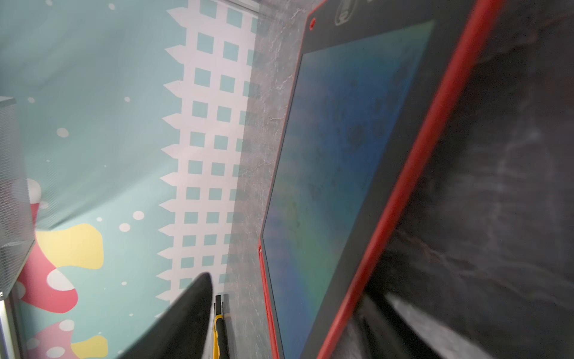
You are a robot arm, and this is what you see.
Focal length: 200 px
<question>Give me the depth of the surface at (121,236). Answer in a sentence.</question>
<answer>The scene depth at the surface at (121,236) is 44.5 cm.</answer>
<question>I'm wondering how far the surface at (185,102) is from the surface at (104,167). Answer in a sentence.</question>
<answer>Between the surface at (104,167) and the surface at (185,102), the distance is 19.9 cm.</answer>
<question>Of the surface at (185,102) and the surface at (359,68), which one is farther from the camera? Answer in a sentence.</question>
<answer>Between the surface at (359,68) and the surface at (185,102), the greater distance from the camera belongs to the surface at (185,102).</answer>
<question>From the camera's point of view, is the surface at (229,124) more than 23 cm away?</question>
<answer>Yes.</answer>
